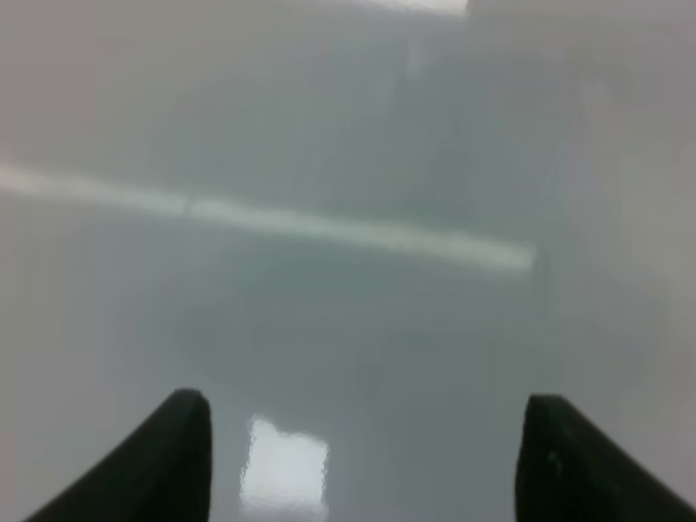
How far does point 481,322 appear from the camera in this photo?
0.254 metres

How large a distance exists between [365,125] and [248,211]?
0.161 feet

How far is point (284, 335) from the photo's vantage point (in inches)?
10.06

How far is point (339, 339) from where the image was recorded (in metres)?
0.255

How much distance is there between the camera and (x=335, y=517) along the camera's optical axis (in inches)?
10.33

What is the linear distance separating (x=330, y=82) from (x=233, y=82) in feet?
0.107

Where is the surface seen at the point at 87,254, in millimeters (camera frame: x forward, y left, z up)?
(256, 89, 2)

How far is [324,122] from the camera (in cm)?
25.0

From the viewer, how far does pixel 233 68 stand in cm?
24.9

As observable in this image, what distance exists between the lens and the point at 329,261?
0.832ft

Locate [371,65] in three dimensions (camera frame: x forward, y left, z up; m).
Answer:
(0.248, -0.008, 0.065)

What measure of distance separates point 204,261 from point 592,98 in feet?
0.461

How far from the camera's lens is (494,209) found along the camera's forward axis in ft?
0.826

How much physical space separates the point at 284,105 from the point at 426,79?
48 mm

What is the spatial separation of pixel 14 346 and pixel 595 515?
225 millimetres

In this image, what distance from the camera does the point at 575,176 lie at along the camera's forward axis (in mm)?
250

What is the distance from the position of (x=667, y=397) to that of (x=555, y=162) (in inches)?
3.48

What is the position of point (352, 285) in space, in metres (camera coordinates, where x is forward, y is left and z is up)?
(0.254, -0.002, -0.008)
